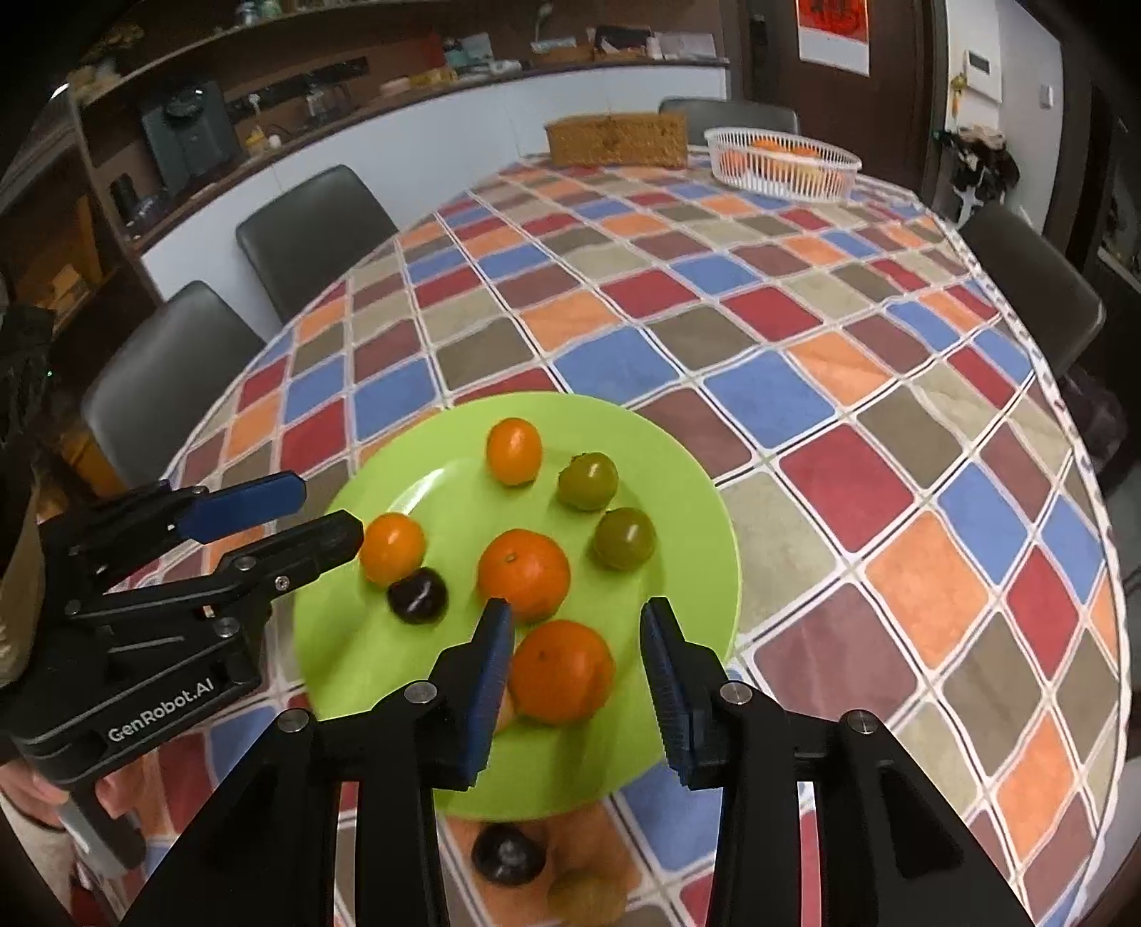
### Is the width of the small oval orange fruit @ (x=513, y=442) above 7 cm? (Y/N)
N.

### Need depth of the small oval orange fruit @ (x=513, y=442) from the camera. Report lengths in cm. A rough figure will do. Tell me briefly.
22 cm from the camera.

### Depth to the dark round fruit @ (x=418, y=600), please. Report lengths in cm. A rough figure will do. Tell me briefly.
18 cm from the camera.

